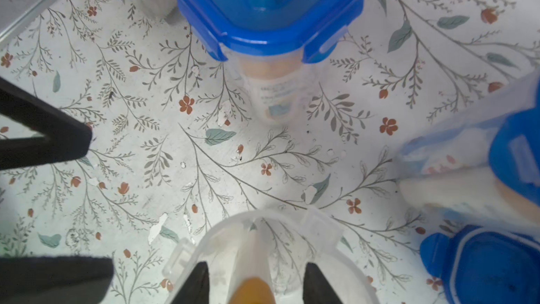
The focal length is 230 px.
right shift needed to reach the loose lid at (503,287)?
yes

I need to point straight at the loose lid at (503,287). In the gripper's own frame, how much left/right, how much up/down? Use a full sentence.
The in-plane displacement from the gripper axis to the loose lid at (503,287) amounts to 20.2cm to the right and 9.6cm down.

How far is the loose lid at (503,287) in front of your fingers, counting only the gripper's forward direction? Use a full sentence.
Along the gripper's pointing direction, the loose lid at (503,287) lies ahead of the fingertips by 6.1cm.

